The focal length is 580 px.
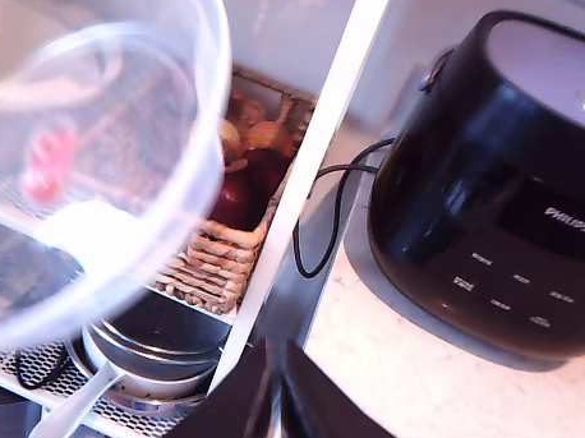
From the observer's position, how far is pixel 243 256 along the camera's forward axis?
504 mm

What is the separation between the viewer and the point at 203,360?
719 millimetres

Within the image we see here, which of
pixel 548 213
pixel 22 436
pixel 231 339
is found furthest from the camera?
pixel 22 436

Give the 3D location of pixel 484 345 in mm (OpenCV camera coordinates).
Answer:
(169, 112, 521)

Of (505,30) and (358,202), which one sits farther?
(358,202)

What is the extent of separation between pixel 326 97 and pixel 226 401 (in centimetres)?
33.4

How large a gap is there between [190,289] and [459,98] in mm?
293

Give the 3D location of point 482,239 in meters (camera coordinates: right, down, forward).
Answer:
(0.138, 0.015, 0.431)

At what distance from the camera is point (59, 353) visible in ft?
2.785

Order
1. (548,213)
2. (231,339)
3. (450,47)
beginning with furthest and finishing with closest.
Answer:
1. (450,47)
2. (231,339)
3. (548,213)

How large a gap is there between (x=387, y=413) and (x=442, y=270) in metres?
0.117

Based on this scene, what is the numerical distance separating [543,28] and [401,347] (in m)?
0.291

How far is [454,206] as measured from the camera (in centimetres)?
43.5

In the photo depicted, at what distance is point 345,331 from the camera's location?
1.580ft

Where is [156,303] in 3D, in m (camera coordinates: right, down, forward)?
(-0.182, 0.113, 0.766)

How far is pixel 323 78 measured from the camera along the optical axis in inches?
29.31

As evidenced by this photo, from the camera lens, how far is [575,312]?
0.436m

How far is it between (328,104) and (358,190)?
0.815 feet

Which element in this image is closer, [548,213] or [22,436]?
[548,213]

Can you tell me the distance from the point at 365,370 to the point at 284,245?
0.126 meters

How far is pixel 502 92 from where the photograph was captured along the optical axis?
39.7cm

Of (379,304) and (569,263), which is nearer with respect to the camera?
(569,263)

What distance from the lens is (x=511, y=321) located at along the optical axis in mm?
454
